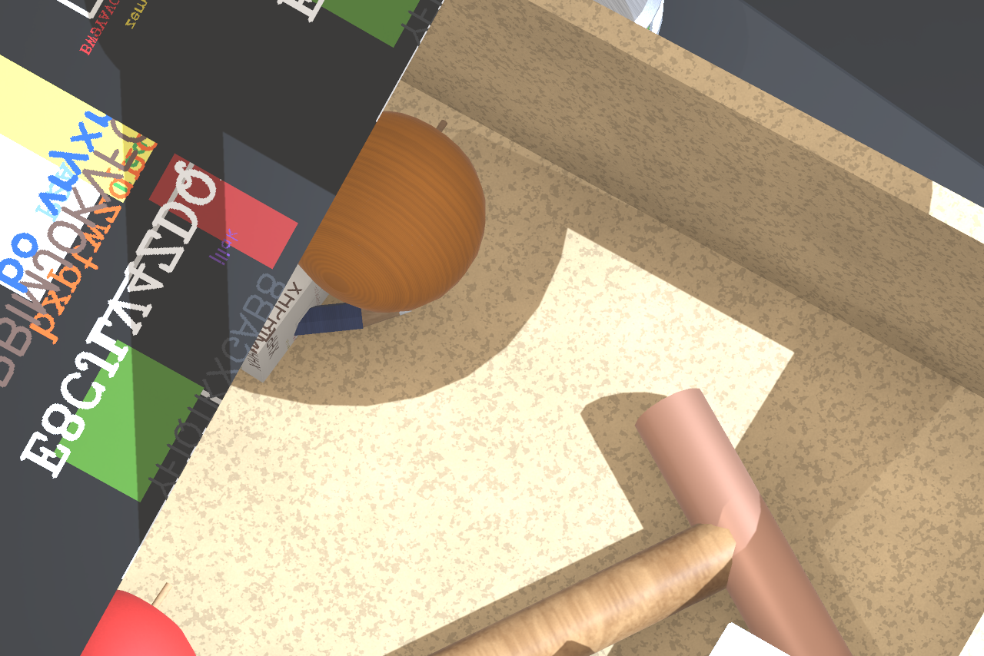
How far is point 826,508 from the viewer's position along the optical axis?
45.63 inches

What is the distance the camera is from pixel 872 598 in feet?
3.761

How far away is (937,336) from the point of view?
115.1 cm

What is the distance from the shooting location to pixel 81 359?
3.359ft

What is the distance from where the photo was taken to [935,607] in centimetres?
114.5

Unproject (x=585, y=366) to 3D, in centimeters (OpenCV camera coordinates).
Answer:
(3.4, 1.4, 118.0)

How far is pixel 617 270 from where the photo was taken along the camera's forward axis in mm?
1194

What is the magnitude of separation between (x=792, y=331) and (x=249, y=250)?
23.9 centimetres

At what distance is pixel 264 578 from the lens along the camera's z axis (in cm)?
115.1

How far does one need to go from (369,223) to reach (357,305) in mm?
41

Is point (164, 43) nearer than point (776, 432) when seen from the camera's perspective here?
Yes

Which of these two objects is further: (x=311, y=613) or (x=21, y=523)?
(x=311, y=613)

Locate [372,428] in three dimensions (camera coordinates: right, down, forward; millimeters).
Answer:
(-43, 36, 1172)

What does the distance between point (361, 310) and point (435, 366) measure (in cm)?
3.3

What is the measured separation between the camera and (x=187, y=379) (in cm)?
102.9

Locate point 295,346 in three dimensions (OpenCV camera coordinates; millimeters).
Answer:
(-71, 7, 1184)

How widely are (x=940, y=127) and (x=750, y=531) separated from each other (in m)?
1.114

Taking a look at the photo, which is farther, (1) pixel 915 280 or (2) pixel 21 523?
(1) pixel 915 280

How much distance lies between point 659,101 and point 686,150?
0.028 m

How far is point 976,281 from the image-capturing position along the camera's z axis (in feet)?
3.597

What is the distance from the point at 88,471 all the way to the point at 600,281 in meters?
0.245
